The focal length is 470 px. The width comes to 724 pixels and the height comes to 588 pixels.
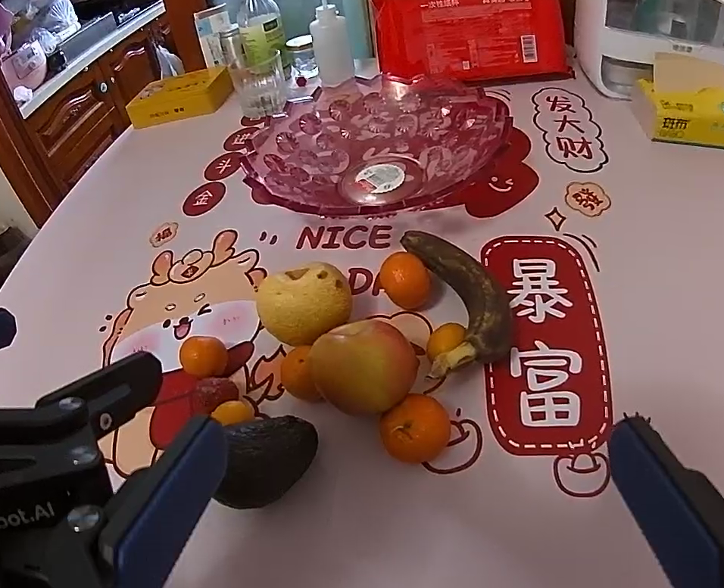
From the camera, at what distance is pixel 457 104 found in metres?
0.49

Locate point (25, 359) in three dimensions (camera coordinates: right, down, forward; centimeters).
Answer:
(-38.3, 7.4, 41.8)

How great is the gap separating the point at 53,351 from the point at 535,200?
53.4 cm

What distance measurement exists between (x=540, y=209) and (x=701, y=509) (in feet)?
1.32

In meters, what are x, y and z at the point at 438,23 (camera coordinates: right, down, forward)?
(0.095, -0.371, 0.550)

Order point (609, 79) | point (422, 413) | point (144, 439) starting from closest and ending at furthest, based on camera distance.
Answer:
point (422, 413)
point (144, 439)
point (609, 79)

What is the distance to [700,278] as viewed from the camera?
34.1 centimetres

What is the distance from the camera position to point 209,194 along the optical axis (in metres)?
0.54

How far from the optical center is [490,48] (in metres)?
0.57

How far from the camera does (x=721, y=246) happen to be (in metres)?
0.36

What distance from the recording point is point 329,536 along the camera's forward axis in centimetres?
26.9

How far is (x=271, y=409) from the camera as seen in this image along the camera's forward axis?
0.34 metres

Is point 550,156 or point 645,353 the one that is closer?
point 645,353

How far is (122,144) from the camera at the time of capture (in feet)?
2.32

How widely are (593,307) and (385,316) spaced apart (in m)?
0.17

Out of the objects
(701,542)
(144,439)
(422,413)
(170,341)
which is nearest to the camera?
(701,542)

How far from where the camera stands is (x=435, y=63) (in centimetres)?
58.2

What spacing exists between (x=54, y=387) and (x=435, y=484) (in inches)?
14.74

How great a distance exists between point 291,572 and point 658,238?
425 mm

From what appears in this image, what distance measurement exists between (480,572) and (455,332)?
6.54 inches

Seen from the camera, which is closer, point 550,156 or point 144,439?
point 144,439

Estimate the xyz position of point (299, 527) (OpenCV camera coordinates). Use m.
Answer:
(-0.045, 0.153, 0.277)

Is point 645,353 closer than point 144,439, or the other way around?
point 645,353
